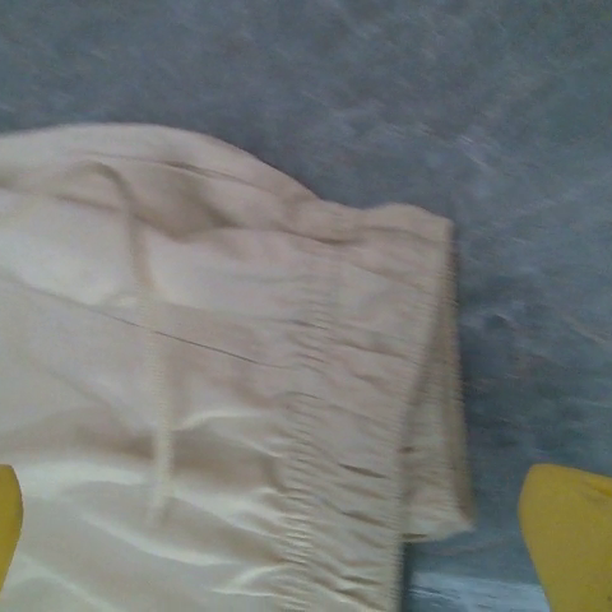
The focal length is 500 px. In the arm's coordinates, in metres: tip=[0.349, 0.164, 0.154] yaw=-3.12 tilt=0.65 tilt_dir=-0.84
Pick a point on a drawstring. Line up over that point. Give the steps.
Drawstring: pixel (138, 249)
Spot straight below the gripper: (381, 411)
Error right in the picture ≈ -0.103 m
Error up in the picture ≈ 0.060 m
Picture right, in the arm's axes = (cos(yaw), sin(yaw)) = (cos(-3.12), sin(-3.12)) = (-1.000, -0.022)
Picture up, in the arm's axes = (-sin(yaw), cos(yaw)) = (0.022, -1.000)
Move = error right × picture right + error up × picture up = -0.103 × (-1.000, -0.022) + 0.060 × (0.022, -1.000) = (0.104, -0.058) m
New position = tip + move = (0.349, 0.164) + (0.104, -0.058) = (0.453, 0.106) m
Length of the move = √(0.104² + (-0.058)²) = 0.119 m
Already lined up (within 0.02 m)? 0.119 ≥ 0.02, so no
